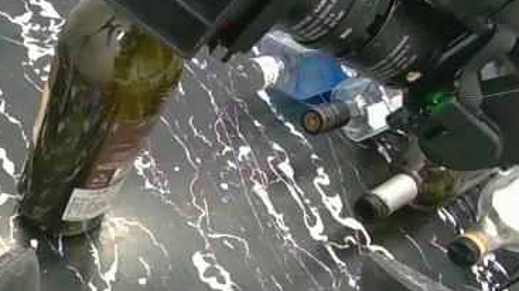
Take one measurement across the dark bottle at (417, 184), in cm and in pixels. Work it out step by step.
Actual span ≈ 6.7 cm
Endpoints: (396, 154), (434, 208)
Span in the image = √((434 - 396)² + (208 - 154)²) = 66 px
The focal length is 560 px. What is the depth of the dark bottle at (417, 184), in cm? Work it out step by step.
Depth = focal length × actual span / span in the image = 560 × 6.7 / 66 = 56.8 cm
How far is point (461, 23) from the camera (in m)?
0.283
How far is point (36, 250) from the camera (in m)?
0.434
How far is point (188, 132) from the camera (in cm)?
56.2
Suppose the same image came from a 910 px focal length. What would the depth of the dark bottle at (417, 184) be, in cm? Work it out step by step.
Depth = focal length × actual span / span in the image = 910 × 6.7 / 66 = 92.4 cm
